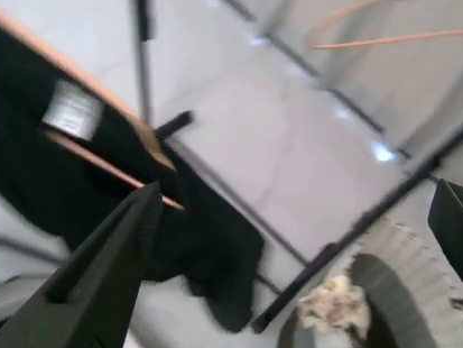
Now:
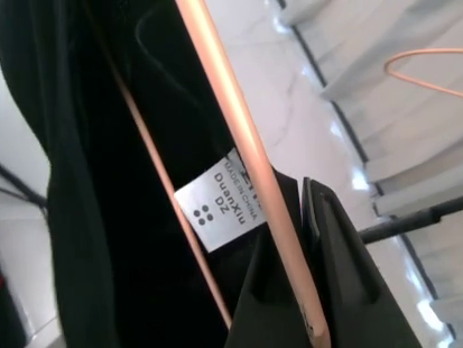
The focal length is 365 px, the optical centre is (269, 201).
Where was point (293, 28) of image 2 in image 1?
[268, 36]
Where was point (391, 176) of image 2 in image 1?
[411, 137]
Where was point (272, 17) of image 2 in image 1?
[245, 34]
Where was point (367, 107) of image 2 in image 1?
[363, 81]
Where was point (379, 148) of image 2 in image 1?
[390, 115]
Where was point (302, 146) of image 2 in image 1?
[313, 141]
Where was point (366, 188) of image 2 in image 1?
[390, 157]
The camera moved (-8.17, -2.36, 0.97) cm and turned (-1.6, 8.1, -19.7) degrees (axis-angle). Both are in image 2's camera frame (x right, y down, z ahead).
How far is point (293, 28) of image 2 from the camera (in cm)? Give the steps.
Match in image 1: (268, 36)
Lens distortion: small
Corrected for the turn = (268, 36) rotated by (1.6, -8.1, 19.7) degrees = (275, 25)
Shift in x = 275 - 293 = -18 px
Pixels from centre = 275 - 269 = 6 px
Depth = (focal length * move right - pixels from centre * move ahead) / shift = (365 * (-8.17) - 6 * 0.97) / (-18) = (-2982.05 - 5.82) / (-18) = -2987.87 / (-18) = 166.0 cm
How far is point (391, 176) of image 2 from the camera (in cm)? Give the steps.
Match in image 1: (411, 137)
Lens distortion: small
Corrected for the turn = (411, 137) rotated by (1.6, -8.1, 19.7) degrees = (370, 171)
Shift in x = 370 - 391 = -21 px
Pixels from centre = 370 - 269 = 101 px
Depth = (focal length * move right - pixels from centre * move ahead) / shift = (365 * (-8.17) - 101 * 0.97) / (-21) = (-2982.05 - 97.97) / (-21) = -3080.02 / (-21) = 146.7 cm
